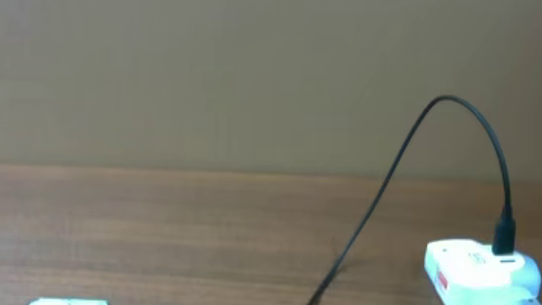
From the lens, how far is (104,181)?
2.105ft

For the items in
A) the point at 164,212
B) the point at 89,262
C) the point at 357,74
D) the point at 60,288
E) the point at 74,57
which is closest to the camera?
the point at 60,288

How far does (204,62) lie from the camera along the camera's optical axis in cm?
61.6

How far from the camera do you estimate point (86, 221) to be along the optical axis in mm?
542

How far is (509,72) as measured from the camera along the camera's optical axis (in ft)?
1.864

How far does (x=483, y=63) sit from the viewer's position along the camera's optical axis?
0.569 meters

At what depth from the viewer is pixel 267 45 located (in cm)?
59.8

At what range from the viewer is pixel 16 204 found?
1.924 ft

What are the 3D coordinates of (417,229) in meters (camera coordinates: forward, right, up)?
(0.507, 0.153, -0.080)

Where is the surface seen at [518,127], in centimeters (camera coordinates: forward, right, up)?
(59.0, 30.1, 3.0)

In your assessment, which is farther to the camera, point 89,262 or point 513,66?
point 513,66

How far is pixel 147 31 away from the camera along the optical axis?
2.011 feet

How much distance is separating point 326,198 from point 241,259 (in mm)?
155

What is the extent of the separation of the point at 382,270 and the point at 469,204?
179 millimetres

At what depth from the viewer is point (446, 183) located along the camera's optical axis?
612 millimetres

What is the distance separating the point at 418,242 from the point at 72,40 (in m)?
0.473

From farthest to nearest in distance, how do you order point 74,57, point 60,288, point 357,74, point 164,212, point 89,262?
point 74,57, point 357,74, point 164,212, point 89,262, point 60,288

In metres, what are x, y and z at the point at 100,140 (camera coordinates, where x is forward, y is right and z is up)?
(0.676, -0.226, 0.015)

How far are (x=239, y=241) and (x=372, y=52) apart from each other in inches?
10.56

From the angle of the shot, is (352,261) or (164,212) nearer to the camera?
(352,261)

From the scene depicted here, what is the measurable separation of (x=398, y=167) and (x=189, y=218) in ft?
0.896

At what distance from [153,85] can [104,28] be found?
8.5 centimetres
